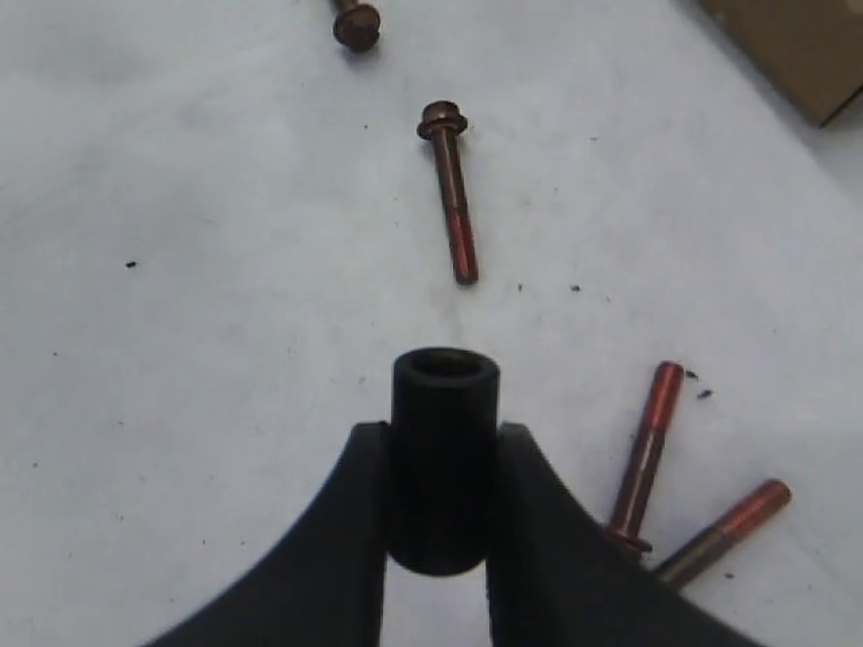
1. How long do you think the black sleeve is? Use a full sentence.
The true length of the black sleeve, not its pixel size, is 38 mm.
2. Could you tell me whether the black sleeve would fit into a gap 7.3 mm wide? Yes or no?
No
